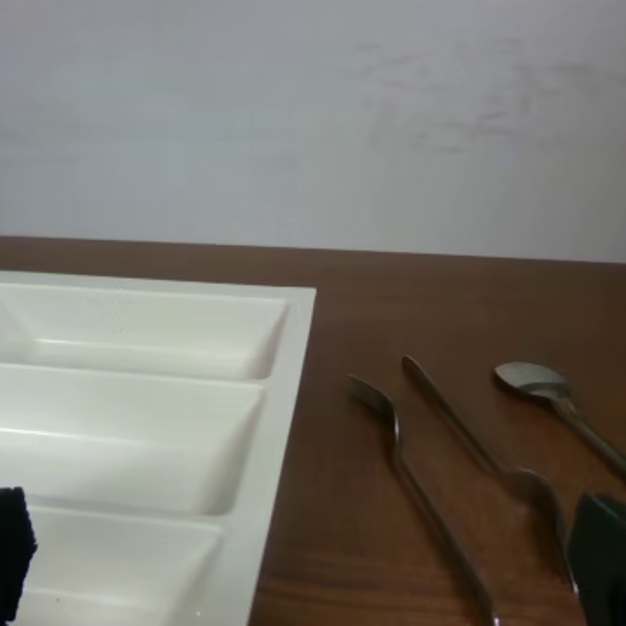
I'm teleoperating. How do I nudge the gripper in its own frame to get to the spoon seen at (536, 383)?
In the end effector's own frame, reaching the spoon seen at (536, 383) takes a move of 17.1 centimetres to the right, 14.3 centimetres down and 27.4 centimetres forward.
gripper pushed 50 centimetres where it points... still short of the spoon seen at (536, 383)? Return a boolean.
False
